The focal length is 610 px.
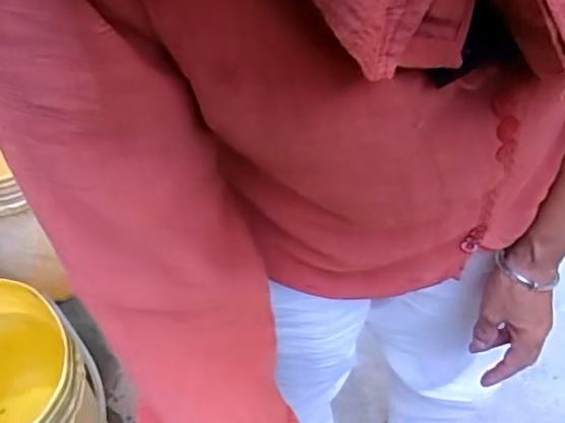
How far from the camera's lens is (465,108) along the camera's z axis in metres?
0.311

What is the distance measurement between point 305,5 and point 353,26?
0.038 meters

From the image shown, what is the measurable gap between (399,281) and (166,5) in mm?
312

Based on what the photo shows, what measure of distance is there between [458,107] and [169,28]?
15.1 cm

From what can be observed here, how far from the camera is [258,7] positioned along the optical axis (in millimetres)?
225

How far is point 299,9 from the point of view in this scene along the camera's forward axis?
22.9 cm

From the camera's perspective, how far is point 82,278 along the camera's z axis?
293 mm

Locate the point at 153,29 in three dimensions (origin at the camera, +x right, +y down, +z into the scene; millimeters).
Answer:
(-48, -67, 233)

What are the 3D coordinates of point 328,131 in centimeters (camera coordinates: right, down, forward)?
(2.1, -3.5, 27.7)

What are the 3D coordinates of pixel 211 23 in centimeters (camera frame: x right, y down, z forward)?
(-2.6, -6.7, 22.8)

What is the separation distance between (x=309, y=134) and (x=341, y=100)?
2.3 centimetres

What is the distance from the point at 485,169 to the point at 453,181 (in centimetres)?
1.9

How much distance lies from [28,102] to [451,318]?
1.718 feet

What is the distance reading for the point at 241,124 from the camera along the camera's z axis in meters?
0.269

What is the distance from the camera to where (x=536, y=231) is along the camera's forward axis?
1.570 feet

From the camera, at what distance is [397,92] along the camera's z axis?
267mm

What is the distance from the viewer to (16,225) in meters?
1.077

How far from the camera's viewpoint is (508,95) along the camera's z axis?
12.61 inches
